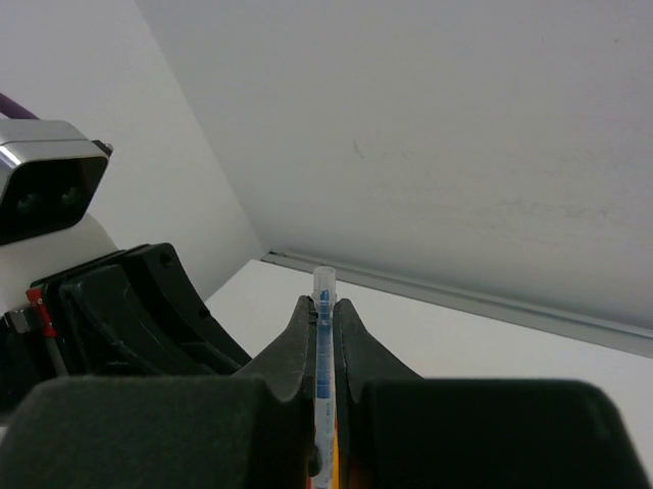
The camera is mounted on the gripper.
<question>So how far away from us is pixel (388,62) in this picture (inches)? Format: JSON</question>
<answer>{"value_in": 18.8}</answer>
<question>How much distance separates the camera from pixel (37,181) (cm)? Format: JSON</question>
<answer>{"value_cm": 14.4}</answer>
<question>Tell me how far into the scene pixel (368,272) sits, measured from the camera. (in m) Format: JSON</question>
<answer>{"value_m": 0.707}</answer>
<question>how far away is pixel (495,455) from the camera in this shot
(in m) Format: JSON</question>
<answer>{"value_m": 0.030}</answer>
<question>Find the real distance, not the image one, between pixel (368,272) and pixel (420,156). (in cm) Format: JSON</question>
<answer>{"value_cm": 24.8}</answer>
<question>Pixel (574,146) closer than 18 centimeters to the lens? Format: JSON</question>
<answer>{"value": false}</answer>
